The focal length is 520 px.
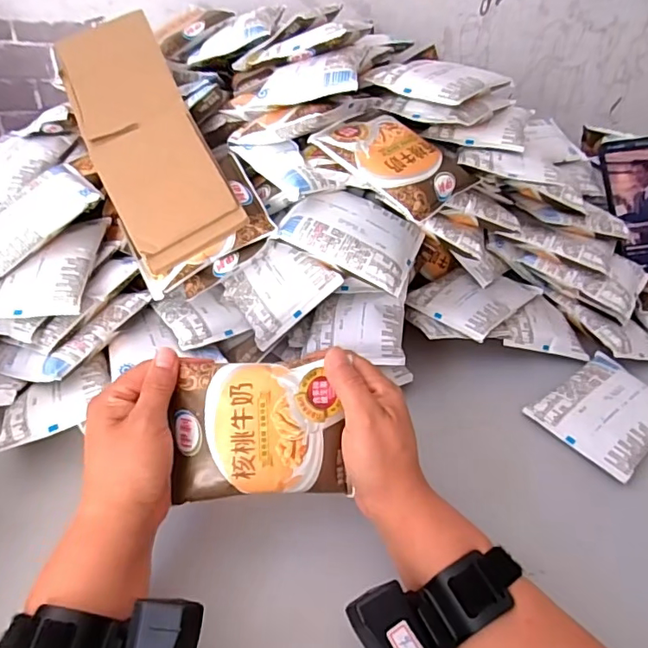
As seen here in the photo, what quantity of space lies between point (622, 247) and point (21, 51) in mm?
867

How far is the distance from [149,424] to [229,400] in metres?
0.055

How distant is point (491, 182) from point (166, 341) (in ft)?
1.239

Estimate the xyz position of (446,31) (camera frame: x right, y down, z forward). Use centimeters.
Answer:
(19.0, -45.5, 80.3)

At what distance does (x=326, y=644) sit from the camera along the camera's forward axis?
34.6 centimetres

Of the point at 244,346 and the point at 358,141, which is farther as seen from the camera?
the point at 244,346

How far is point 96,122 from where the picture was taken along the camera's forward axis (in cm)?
50.9

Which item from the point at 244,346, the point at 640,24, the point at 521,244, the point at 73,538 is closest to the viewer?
the point at 73,538

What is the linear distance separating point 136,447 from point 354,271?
238mm

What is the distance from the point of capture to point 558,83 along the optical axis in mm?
874

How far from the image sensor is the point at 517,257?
57.8 cm

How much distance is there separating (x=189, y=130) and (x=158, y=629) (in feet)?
1.348

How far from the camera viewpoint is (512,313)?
541mm

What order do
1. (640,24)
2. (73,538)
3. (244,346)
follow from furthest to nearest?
1. (640,24)
2. (244,346)
3. (73,538)

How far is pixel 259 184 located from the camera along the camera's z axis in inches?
20.06

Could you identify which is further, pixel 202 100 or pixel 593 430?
pixel 202 100

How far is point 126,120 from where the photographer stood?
0.510 m

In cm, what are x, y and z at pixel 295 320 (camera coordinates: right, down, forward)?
(-2.7, -0.4, 48.1)

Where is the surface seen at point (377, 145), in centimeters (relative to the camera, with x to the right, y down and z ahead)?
(4.6, -15.5, 44.8)

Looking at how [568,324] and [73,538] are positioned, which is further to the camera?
[568,324]

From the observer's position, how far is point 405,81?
0.483 m

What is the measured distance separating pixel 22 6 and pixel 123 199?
464 mm

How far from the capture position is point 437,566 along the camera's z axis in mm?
315
